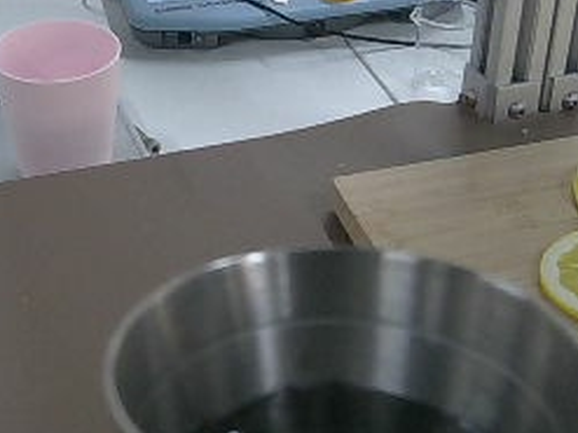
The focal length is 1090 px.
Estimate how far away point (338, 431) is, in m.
0.229
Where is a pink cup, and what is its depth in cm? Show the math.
Position in the image: (57, 69)
Endpoints: (1, 98), (118, 98)
Size in pixels = 118 - 1 = 117 px
Actual size ~ 6.6 cm
Distance from the camera = focal length * actual size / size in pixels = 1090 * 6.6 / 117 = 61.5 cm
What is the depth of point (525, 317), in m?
0.223
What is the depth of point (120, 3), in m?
0.957
